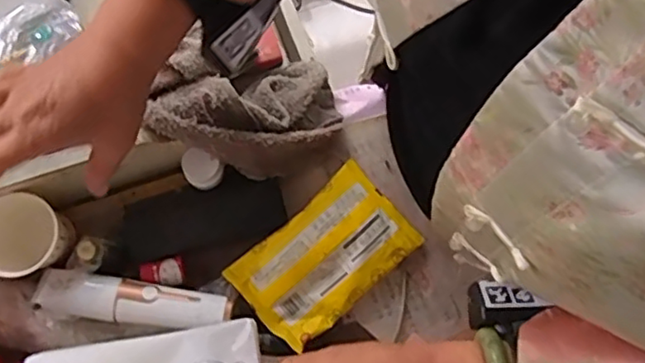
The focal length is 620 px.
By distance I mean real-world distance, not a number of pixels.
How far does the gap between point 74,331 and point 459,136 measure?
1.332 ft

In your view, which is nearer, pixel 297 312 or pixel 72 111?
pixel 72 111

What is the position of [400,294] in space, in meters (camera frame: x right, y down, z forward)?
(0.076, 0.110, 0.613)

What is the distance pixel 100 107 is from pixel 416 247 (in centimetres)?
33.5

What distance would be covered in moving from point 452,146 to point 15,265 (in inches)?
17.76

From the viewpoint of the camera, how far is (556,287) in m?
0.323

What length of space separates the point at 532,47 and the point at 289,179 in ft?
1.210

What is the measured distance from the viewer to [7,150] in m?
0.415

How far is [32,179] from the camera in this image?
52.3 cm

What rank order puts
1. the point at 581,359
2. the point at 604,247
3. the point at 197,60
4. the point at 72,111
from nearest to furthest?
the point at 604,247
the point at 581,359
the point at 72,111
the point at 197,60

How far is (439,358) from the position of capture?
397mm

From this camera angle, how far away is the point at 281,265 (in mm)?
586

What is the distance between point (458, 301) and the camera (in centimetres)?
61.5

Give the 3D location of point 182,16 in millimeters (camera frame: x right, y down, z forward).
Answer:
(-96, -113, 416)

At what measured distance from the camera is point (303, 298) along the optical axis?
23.22 inches

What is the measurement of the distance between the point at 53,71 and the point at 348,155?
0.305 metres

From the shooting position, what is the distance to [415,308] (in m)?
0.611

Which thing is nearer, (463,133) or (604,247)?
(604,247)

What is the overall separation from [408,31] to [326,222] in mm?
300

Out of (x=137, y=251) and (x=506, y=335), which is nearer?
(x=506, y=335)

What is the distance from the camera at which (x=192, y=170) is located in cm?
56.3

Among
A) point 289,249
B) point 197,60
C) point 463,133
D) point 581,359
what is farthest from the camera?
point 289,249

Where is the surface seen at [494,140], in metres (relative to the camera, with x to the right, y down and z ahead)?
(0.082, -0.019, 0.299)
